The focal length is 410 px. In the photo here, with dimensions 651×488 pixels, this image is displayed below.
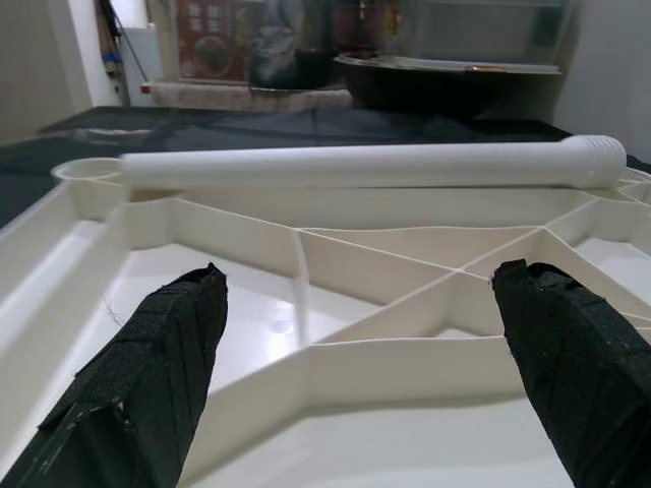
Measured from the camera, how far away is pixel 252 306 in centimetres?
22.2

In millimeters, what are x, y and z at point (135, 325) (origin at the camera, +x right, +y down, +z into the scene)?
(-34, 16, 72)

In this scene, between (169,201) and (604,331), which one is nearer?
(604,331)

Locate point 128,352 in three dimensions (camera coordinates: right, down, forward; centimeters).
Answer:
(-3.3, 1.9, 6.7)

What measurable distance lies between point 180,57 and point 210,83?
0.09m

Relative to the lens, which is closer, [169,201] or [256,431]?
[256,431]

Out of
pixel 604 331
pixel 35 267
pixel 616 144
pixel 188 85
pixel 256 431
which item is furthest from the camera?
pixel 188 85

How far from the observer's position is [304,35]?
2.887ft

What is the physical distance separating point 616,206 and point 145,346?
347 millimetres

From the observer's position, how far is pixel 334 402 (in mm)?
165

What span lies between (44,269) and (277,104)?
62.3cm

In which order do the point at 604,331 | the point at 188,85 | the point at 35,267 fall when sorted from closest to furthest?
the point at 604,331
the point at 35,267
the point at 188,85

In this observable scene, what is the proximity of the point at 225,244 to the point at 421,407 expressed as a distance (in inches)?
6.35

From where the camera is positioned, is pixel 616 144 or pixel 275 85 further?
pixel 275 85

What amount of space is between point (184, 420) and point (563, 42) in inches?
30.56

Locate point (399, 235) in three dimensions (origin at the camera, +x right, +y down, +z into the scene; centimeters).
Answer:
(4.6, -0.1, 25.4)

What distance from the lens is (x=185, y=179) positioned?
0.891ft

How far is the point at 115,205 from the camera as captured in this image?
0.903 ft

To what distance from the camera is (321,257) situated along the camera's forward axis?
0.25 meters

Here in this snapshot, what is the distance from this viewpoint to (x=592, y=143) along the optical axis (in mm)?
325

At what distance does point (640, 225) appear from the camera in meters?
0.29

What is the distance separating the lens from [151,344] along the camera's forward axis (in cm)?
6.8

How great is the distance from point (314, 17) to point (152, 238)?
30.05 inches
